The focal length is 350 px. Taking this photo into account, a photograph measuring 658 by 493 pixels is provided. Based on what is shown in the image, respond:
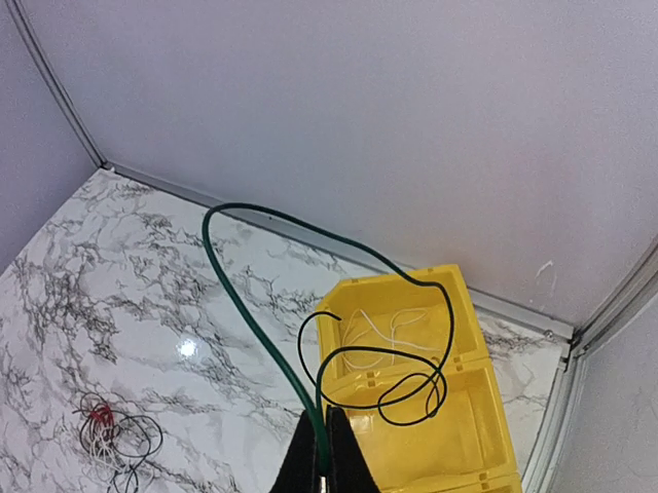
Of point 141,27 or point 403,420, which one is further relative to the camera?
point 141,27

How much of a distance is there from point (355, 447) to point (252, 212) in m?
0.565

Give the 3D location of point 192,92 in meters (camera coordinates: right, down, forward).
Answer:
(-0.186, -0.220, 0.464)

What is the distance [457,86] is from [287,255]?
355mm

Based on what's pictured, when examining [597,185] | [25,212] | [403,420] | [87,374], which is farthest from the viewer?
[25,212]

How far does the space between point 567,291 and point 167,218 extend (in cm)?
68.2

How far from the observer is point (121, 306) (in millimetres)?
532

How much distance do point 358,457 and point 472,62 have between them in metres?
0.290

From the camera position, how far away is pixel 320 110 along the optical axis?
377 mm

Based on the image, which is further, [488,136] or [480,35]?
[488,136]

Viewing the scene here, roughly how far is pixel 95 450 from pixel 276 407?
28.3 cm

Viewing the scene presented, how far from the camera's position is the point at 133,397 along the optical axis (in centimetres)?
42.4

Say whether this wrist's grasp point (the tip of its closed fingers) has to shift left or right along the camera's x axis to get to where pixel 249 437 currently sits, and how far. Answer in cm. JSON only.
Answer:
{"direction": "left", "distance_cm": 8.6}

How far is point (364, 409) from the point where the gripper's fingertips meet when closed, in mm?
298

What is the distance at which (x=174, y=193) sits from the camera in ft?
2.299

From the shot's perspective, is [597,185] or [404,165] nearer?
[597,185]

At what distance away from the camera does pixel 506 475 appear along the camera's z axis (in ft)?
0.795

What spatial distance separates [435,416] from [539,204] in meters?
0.256

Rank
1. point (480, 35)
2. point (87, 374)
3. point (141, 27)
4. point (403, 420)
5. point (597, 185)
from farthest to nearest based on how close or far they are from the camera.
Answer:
1. point (87, 374)
2. point (141, 27)
3. point (403, 420)
4. point (597, 185)
5. point (480, 35)

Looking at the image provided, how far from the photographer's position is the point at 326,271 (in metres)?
0.514

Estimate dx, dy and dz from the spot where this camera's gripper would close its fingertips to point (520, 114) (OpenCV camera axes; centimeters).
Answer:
(17.0, -16.2, 16.3)

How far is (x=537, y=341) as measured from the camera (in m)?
0.388

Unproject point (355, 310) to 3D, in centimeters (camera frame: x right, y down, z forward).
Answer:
(4.3, 8.3, 43.4)

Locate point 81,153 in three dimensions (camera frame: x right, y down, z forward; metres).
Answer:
(-0.692, -0.263, 0.847)

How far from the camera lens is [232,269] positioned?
1.784 feet

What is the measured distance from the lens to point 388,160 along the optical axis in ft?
1.251

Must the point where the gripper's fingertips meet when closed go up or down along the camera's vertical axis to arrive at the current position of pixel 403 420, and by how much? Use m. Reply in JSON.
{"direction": "down", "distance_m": 0.148}
